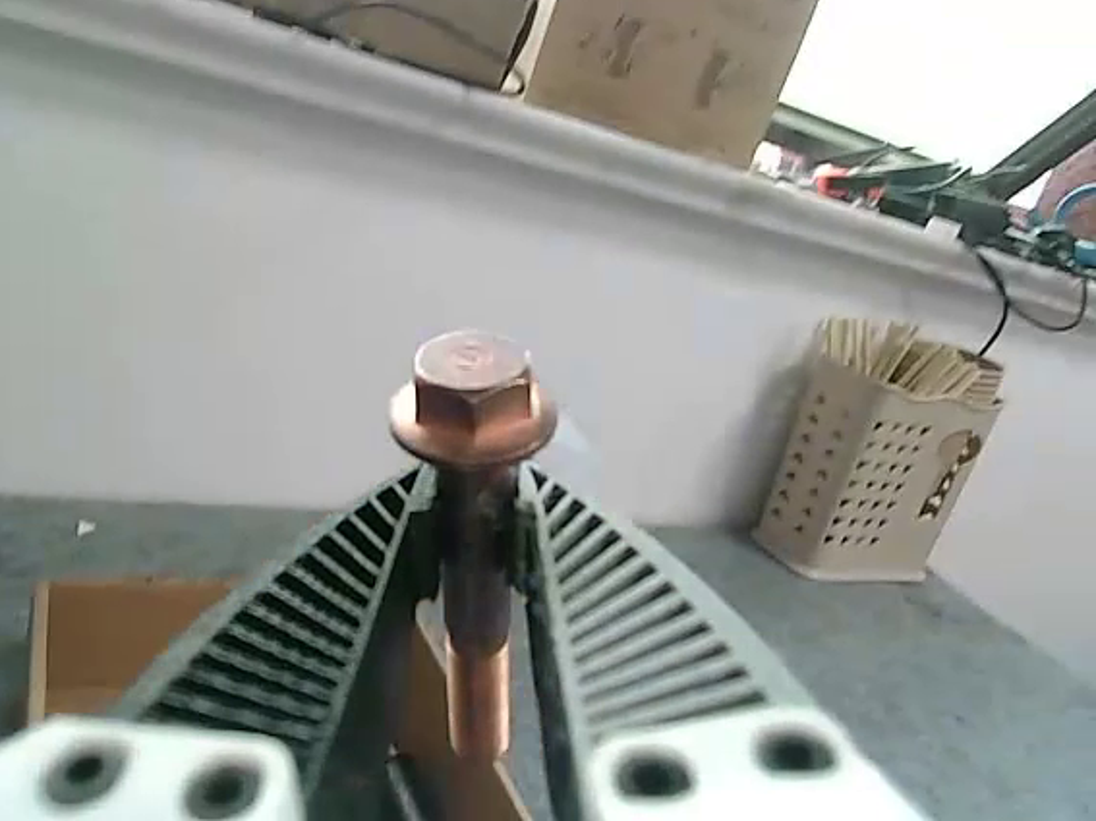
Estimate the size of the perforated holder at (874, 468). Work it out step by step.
Actual size ~ 15.2 cm
Edge pixels: (838, 579), (904, 395)
Size in the image = sqrt((904 - 838)**2 + (579 - 395)**2) = 195 px
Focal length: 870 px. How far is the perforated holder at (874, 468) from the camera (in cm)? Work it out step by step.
Depth = focal length * actual size / size in the image = 870 * 15.2 / 195 = 67.8 cm
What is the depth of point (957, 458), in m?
0.672
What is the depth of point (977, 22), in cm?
138.9
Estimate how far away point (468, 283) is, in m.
0.531
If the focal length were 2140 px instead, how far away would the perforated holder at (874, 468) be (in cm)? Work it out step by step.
Depth = focal length * actual size / size in the image = 2140 * 15.2 / 195 = 166.8 cm
